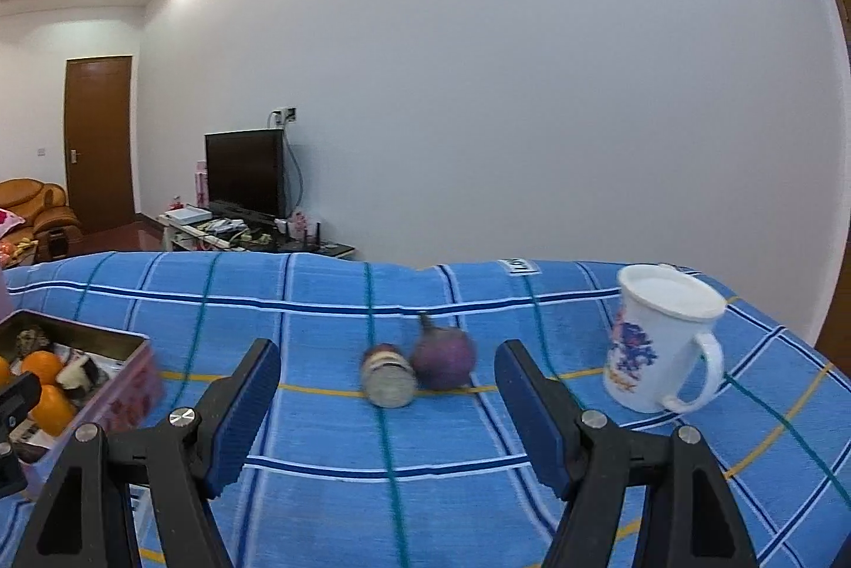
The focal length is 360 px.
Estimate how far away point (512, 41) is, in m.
1.049
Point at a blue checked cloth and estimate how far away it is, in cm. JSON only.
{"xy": [311, 511], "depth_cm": 15.4}
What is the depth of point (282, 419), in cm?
22.2
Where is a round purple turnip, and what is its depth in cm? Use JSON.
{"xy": [445, 354], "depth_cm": 25.2}
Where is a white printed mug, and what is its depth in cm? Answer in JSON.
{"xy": [669, 312], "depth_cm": 18.6}
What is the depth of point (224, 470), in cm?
6.6
